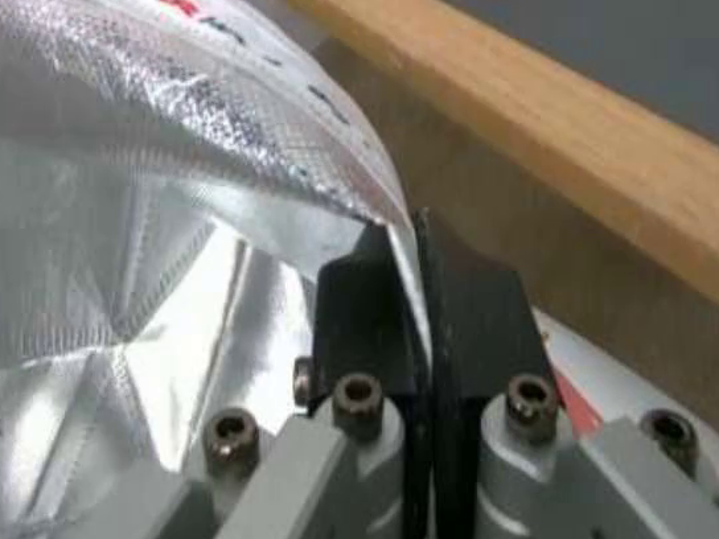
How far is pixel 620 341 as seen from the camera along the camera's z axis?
104.0 cm

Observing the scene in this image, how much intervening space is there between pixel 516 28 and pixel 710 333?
33.08 inches

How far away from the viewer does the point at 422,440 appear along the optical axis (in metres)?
0.102

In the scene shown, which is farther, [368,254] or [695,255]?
[695,255]

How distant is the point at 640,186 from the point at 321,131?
0.576 feet

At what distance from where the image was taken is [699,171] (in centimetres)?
25.0

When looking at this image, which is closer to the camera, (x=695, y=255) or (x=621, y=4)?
(x=695, y=255)

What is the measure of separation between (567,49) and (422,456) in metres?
0.246

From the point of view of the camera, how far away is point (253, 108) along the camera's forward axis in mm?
124

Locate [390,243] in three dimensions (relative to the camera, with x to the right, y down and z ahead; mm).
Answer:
(6, -4, 121)

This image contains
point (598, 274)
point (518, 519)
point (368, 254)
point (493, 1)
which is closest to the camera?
point (518, 519)

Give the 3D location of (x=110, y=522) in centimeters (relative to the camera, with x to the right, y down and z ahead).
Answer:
(-2.9, 2.2, 7.6)

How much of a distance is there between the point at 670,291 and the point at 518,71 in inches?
34.38

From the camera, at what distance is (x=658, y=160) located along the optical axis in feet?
0.846

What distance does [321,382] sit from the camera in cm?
10.0

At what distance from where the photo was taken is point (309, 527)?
75mm

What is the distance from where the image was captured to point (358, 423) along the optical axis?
93mm

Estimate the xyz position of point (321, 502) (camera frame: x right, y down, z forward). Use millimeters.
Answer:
(-5, 21, 78)

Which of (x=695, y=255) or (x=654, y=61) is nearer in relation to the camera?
(x=695, y=255)

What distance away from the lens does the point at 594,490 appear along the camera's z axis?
0.260 feet

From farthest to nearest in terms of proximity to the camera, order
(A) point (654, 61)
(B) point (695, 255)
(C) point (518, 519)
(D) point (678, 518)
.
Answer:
(A) point (654, 61) > (B) point (695, 255) > (C) point (518, 519) > (D) point (678, 518)

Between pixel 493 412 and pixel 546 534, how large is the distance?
14mm
